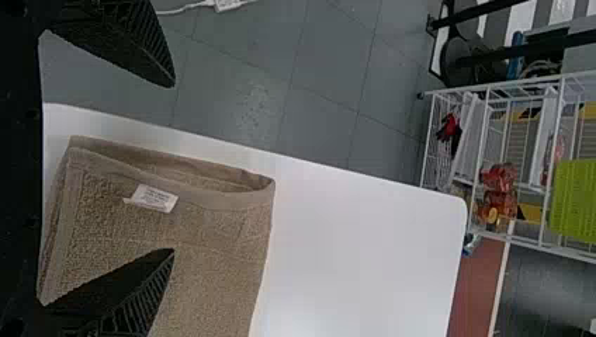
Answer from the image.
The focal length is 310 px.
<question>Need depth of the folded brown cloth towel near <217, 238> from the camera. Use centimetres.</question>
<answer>around 26.4 cm</answer>
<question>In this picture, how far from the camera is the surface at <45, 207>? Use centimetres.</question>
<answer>around 20.3 cm</answer>
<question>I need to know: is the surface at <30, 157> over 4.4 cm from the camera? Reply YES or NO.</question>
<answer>YES</answer>
